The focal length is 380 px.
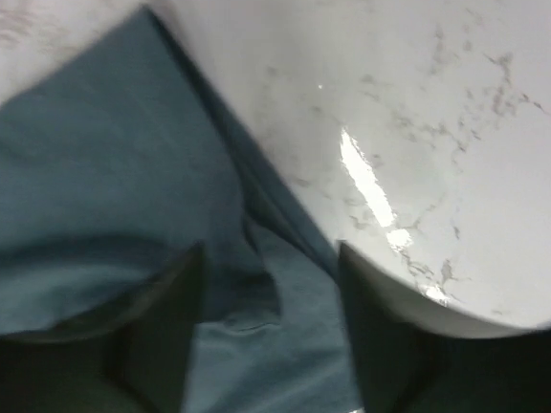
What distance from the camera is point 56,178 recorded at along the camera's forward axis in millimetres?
168

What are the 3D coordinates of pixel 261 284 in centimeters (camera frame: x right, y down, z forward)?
(-0.7, 3.9, 18.6)

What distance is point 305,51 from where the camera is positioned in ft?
0.49

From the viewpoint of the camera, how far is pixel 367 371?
0.10 meters

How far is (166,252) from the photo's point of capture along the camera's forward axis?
18.1 cm

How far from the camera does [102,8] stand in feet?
0.47

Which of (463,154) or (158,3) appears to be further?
(463,154)

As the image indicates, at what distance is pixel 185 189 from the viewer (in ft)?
0.56

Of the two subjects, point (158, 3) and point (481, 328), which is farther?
point (158, 3)

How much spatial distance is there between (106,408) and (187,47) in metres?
0.13

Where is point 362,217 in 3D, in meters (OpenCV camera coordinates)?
(0.040, 0.005, 0.175)

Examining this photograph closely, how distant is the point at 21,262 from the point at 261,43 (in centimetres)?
15.7

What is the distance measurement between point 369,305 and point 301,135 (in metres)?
0.09

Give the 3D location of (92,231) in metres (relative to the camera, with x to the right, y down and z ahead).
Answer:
(-0.087, 0.012, 0.176)

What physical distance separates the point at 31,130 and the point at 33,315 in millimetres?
100

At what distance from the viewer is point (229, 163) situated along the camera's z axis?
165 mm

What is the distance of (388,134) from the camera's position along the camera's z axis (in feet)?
0.53

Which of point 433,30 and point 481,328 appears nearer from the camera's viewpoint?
point 481,328

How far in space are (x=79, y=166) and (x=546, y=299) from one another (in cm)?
23.9

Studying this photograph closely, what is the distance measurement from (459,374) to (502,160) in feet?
0.47

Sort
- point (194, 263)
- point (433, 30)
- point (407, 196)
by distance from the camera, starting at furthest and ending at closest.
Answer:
point (407, 196)
point (433, 30)
point (194, 263)

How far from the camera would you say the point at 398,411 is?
0.08 metres

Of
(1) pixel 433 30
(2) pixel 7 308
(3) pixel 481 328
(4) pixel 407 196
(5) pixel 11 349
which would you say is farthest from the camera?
(2) pixel 7 308
